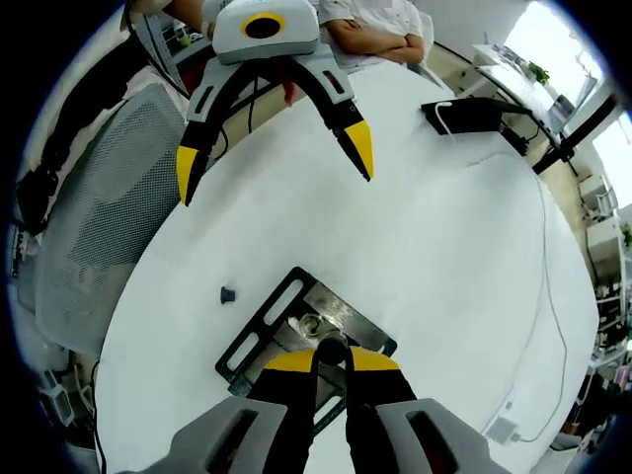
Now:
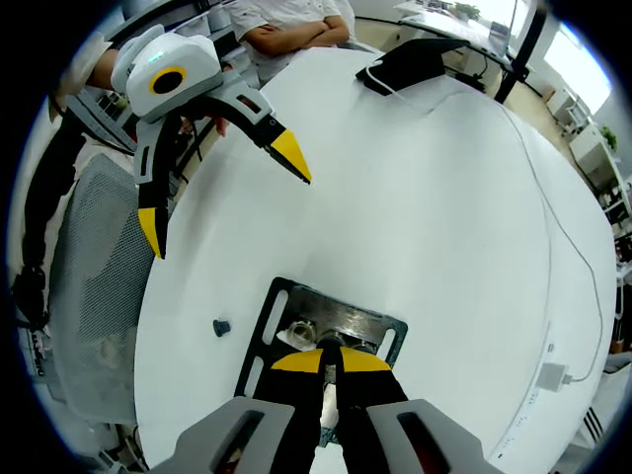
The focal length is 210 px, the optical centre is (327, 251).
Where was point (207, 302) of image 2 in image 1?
[217, 267]
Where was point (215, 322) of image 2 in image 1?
[223, 289]
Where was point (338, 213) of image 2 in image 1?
[369, 228]
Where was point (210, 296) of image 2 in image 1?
[224, 262]
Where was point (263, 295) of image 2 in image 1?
[278, 279]
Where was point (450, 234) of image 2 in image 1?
[456, 279]
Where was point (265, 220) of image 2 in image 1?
[301, 210]
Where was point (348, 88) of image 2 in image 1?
[410, 114]
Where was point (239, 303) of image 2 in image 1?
[250, 278]
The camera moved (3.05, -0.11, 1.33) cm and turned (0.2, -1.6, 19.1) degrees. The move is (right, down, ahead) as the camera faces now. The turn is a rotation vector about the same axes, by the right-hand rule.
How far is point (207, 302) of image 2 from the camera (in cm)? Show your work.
In image 1: (217, 267)
Lens distortion: too large to triangulate
Estimated depth ~ 19.8 cm
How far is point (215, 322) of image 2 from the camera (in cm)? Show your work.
In image 1: (223, 289)
Lens distortion: too large to triangulate
Estimated depth ~ 18.1 cm
